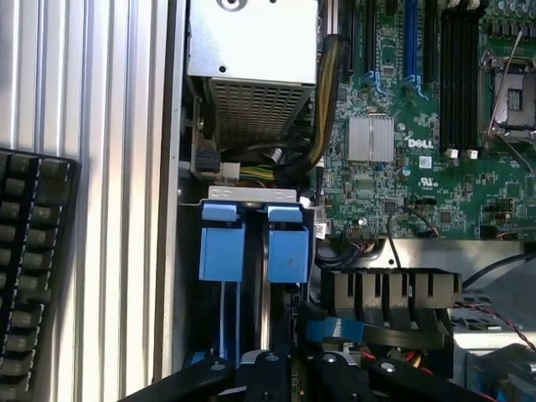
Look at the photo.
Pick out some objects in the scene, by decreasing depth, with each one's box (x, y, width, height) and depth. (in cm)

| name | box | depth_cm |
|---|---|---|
| black RAM slot | [423, 0, 15, 83] | 31.8 |
| black cable bundle | [387, 205, 52, 64] | 31.2 |
| black RAM slot | [363, 0, 14, 73] | 30.9 |
| black RAM slot | [343, 0, 15, 76] | 30.5 |
| green motherboard | [322, 0, 214, 240] | 30.4 |
| black cable bundle | [315, 245, 47, 27] | 29.3 |
| black cable bundle | [462, 253, 74, 37] | 28.6 |
| black keyboard | [0, 148, 79, 252] | 27.4 |
| black cable bundle | [221, 140, 87, 21] | 22.5 |
| silver heat sink | [188, 0, 129, 149] | 15.6 |

